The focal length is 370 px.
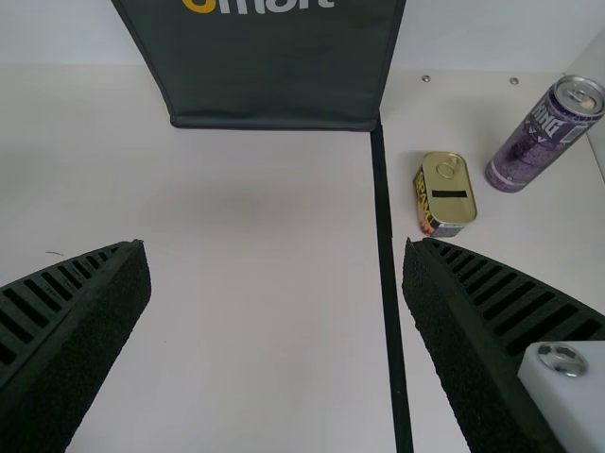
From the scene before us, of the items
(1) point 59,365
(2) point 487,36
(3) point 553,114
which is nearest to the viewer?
(1) point 59,365

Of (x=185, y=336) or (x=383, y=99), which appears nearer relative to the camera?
(x=185, y=336)

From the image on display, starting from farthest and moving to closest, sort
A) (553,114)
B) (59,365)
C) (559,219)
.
(559,219) → (553,114) → (59,365)

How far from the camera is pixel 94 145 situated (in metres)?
0.523

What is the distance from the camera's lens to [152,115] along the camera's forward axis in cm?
54.6

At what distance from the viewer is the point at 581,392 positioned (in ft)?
0.182

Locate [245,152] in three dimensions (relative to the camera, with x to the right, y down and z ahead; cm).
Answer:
(-8.1, -10.4, 52.1)

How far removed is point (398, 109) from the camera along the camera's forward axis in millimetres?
558

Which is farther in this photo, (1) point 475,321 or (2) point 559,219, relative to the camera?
(2) point 559,219

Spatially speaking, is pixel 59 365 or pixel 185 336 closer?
pixel 59 365

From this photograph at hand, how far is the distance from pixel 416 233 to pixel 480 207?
3.90 inches

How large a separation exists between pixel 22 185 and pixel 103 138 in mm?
121

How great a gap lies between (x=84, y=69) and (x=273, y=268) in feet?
1.488

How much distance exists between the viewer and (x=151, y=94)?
564 mm

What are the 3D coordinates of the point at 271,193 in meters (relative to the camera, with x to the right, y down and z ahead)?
(-0.042, -0.043, 0.494)

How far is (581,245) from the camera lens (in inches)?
18.54

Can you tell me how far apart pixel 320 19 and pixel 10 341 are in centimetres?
39.9

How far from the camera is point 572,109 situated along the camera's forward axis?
1.203 ft

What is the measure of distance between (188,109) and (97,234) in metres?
0.206

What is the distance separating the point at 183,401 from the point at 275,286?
156mm

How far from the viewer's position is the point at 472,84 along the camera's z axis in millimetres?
583

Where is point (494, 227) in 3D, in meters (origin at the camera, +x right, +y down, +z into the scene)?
(0.249, 0.002, 0.479)

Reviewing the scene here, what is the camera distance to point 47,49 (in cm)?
56.4
